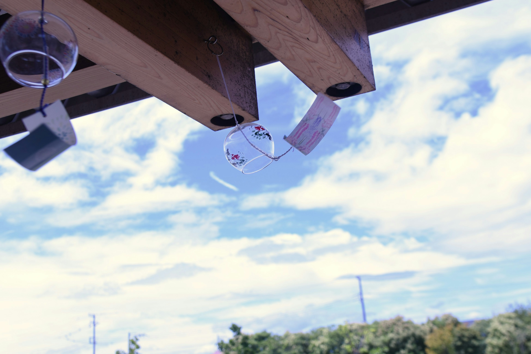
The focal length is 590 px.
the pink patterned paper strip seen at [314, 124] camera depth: 78.9 cm
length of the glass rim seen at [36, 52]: 6.7 cm
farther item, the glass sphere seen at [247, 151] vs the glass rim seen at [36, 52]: the glass sphere
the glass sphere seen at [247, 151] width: 7.3 cm
